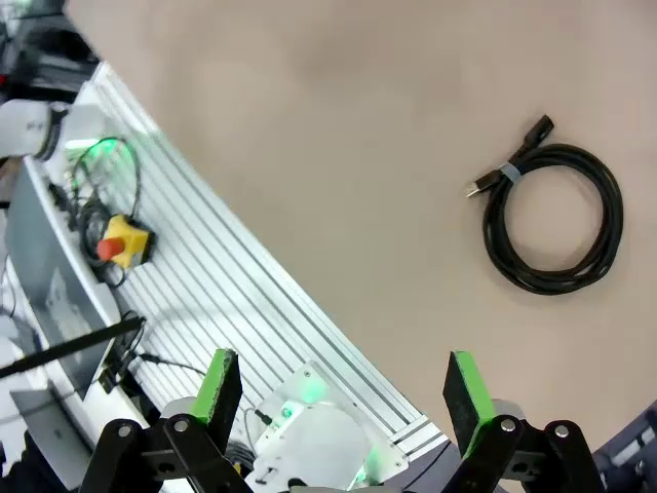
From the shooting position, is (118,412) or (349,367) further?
(118,412)

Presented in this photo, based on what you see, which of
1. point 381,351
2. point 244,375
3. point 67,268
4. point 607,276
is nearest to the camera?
point 607,276

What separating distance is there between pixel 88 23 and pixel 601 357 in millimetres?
931

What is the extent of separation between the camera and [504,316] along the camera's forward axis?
12.50 inches

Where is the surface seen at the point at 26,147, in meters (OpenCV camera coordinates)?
(-0.610, -0.216, 0.541)

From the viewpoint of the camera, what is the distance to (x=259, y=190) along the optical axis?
0.395 metres

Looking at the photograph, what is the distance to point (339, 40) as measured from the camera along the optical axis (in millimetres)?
340

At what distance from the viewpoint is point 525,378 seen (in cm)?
31.6

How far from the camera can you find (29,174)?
0.756m

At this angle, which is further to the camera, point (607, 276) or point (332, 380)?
point (332, 380)

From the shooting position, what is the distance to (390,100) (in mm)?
331

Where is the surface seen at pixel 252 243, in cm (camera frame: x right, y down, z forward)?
(-12.2, -1.7, 57.7)

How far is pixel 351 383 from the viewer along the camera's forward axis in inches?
21.63

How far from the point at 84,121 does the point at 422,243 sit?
73.0 cm

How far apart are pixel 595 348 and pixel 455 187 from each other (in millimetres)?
212

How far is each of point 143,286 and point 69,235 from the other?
10.19 inches

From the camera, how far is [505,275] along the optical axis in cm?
29.8

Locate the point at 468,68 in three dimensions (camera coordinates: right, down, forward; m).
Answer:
(0.130, -0.174, 0.299)

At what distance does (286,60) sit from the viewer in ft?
1.193

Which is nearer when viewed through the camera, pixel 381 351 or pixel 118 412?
pixel 381 351

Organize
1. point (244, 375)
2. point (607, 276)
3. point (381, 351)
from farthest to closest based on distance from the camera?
point (244, 375) → point (381, 351) → point (607, 276)

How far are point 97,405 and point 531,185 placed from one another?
1.010 metres

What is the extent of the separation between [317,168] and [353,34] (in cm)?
14.8
